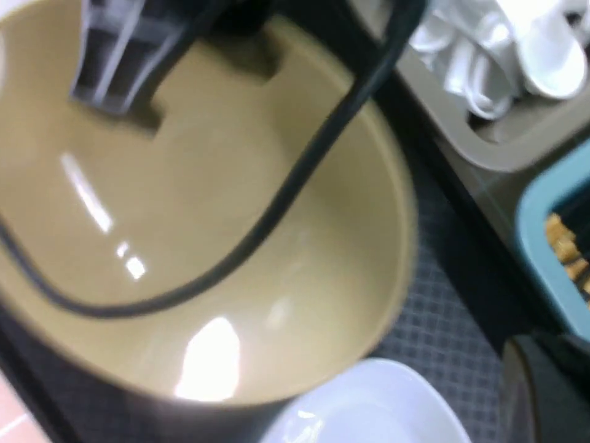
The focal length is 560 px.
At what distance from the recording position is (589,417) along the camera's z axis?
0.084 m

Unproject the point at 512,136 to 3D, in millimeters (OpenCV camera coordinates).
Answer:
(120, -47, 302)

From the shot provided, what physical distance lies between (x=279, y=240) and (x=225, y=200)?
43 millimetres

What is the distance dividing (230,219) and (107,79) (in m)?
0.159

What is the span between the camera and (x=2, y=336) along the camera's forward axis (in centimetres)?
35.5

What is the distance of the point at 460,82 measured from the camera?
34.1cm

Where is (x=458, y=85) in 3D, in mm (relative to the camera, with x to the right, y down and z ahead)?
(101, -84, 341)

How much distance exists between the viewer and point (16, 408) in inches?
13.88

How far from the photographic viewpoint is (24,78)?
0.292 m

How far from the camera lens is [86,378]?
35.6cm

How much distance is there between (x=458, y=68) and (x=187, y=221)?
0.190 metres

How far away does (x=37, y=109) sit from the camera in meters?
0.303

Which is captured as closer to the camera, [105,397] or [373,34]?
[373,34]

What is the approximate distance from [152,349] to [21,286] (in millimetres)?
73

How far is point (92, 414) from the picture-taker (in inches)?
13.92

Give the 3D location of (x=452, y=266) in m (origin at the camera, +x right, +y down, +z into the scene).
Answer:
(0.107, 0.031, 0.374)

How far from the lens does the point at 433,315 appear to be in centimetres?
37.1

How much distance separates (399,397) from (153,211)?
187mm

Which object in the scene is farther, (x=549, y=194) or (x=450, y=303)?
(x=450, y=303)

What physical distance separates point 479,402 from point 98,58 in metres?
0.315

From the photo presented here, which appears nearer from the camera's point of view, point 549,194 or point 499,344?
point 549,194
